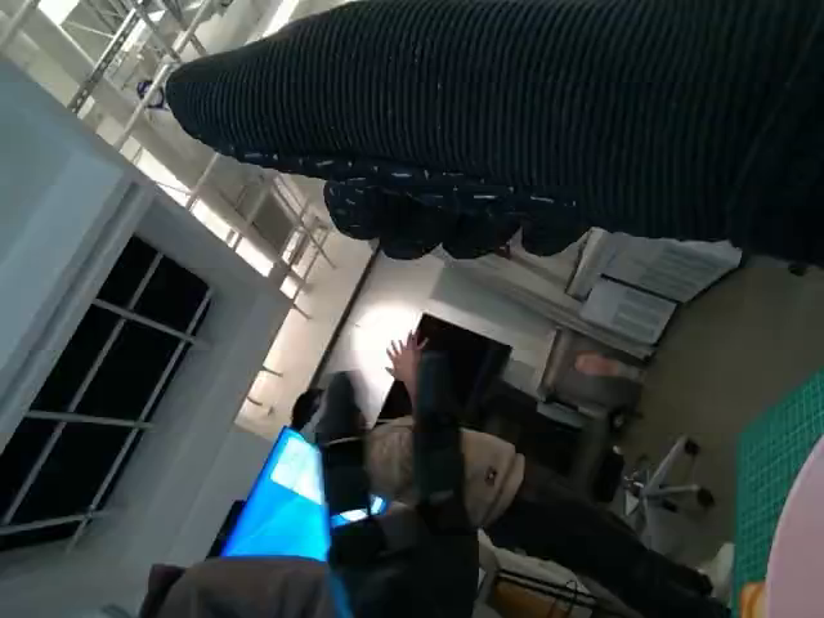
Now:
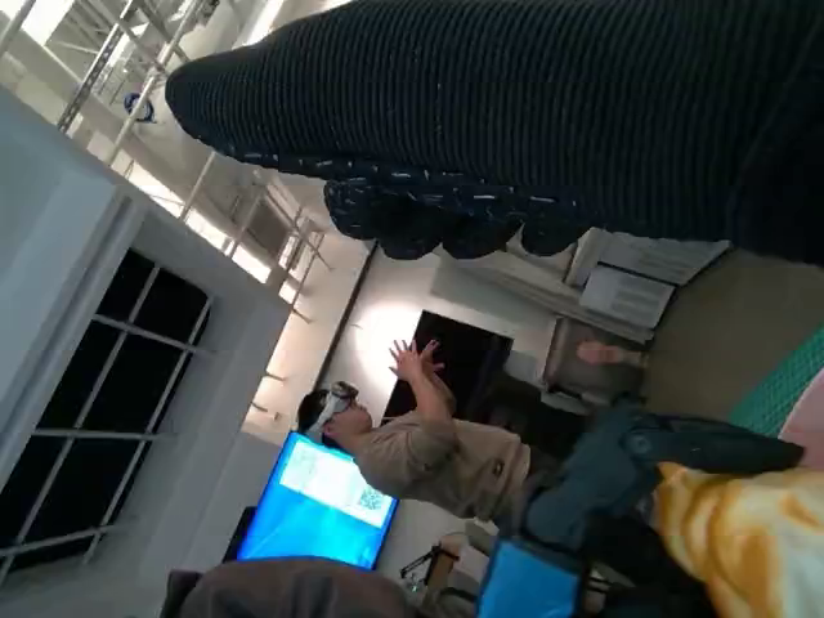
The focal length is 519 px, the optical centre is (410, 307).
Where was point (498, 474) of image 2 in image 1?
[491, 482]
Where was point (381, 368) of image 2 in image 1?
[378, 369]
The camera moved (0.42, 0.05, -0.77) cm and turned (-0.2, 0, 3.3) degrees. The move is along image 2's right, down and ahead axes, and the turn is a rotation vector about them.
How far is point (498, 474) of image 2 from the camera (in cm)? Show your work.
Same point in image 1: (491, 482)
Lens distortion: small
With the camera's turn undone = (491, 482) rotated by (0.2, 0, -3.3) degrees = (501, 475)
Disparity in x = 501 - 498 = 3 px, too small to triangulate
Depth: about 138.6 cm
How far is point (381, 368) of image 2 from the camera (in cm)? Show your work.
Same point in image 1: (378, 369)
Lens distortion: small
With the camera's turn undone = (378, 369) rotated by (0.2, 0, -3.3) degrees = (382, 369)
Disparity in x = 382 - 381 = 1 px, too small to triangulate
Depth: about 363.8 cm
